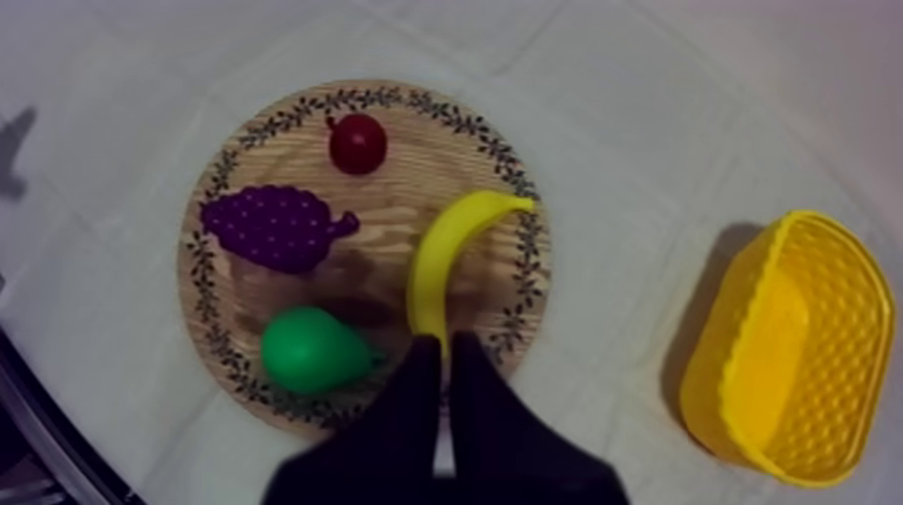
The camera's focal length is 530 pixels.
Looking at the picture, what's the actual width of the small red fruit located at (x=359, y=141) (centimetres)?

4 centimetres.

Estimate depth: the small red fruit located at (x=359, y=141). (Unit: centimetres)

39 centimetres.

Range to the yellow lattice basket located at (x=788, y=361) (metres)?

0.44 metres.

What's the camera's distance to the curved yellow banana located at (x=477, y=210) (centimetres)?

39 centimetres.

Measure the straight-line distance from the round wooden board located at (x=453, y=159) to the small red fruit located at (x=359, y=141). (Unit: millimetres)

83 millimetres.

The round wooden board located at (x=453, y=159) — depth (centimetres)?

43 centimetres.

